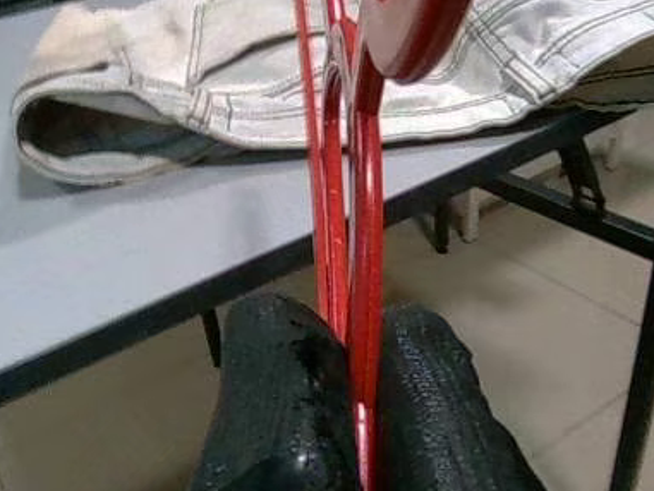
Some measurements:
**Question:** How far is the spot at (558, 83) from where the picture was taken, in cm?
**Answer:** Roughly 37.0 centimetres

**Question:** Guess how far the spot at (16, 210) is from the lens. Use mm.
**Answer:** Roughly 358 millimetres

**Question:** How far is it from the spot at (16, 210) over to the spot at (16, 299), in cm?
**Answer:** Roughly 8.9 centimetres

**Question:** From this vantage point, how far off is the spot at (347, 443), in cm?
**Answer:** Roughly 6.3 centimetres

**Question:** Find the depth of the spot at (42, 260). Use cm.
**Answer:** Roughly 31.3 centimetres

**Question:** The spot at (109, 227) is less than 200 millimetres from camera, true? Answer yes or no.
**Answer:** No

